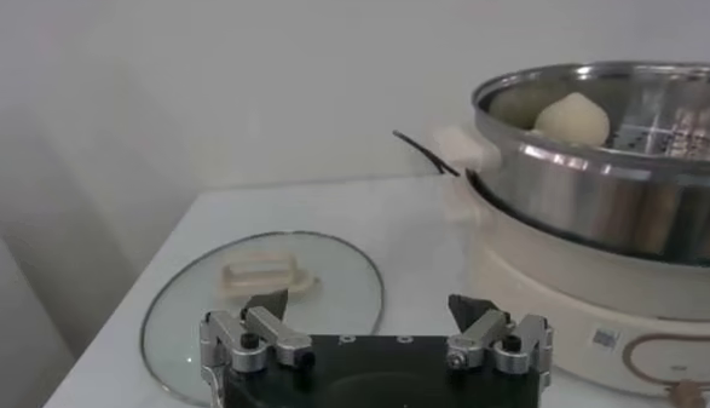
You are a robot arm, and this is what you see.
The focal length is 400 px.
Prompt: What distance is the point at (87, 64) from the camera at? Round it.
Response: 64 centimetres

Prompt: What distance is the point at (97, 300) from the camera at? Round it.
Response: 89 centimetres

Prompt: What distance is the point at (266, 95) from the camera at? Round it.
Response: 66 centimetres

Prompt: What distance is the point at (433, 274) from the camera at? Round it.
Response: 50 centimetres

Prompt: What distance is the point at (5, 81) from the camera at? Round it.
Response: 65 centimetres

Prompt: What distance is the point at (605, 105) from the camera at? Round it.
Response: 46 centimetres

